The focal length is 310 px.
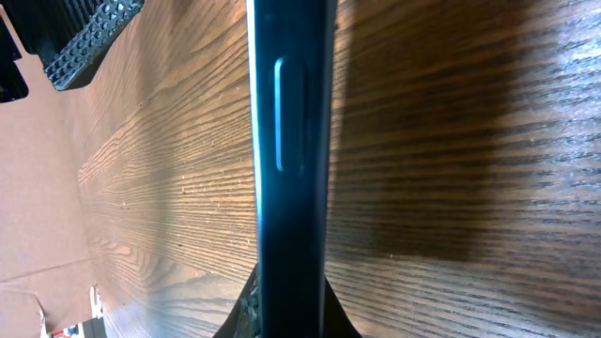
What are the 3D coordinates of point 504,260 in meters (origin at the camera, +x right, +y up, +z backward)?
(0.059, -0.026, -0.086)

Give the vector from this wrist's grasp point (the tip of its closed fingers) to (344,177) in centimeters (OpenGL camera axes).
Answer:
(1.9, 3.1, -3.1)

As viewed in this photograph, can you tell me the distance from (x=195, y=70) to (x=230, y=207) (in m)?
0.097

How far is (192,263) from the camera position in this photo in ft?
0.857

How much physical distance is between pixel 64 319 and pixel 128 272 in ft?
1.486

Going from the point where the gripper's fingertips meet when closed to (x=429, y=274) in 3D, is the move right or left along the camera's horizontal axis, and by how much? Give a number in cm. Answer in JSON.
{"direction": "right", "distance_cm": 4.5}

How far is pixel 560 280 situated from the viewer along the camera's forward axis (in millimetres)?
78

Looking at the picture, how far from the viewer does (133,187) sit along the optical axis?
0.374m

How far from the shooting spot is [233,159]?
0.618 feet

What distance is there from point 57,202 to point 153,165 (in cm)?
64.2

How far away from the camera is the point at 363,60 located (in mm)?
111

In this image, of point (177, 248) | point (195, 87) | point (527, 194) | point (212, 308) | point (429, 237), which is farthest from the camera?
point (177, 248)

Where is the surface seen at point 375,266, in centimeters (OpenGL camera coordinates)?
(3.0, -3.9, -12.0)

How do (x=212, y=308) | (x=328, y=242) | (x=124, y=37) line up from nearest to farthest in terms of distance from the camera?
(x=328, y=242) → (x=212, y=308) → (x=124, y=37)

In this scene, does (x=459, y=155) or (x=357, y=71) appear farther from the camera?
(x=357, y=71)

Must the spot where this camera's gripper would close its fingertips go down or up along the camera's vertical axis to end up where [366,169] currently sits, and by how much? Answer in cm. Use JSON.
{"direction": "up", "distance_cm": 3.4}

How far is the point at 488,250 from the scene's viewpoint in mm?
89

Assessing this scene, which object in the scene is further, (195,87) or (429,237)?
(195,87)

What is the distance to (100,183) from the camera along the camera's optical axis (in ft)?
1.814

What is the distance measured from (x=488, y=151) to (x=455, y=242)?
30 millimetres

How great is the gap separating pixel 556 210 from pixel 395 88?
0.057m

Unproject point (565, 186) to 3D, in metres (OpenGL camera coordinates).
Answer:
(0.066, -0.005, -0.074)

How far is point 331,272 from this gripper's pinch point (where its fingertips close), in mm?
48

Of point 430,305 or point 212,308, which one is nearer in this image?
point 430,305

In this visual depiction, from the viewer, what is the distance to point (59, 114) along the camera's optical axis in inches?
30.60

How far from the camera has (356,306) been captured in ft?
0.427
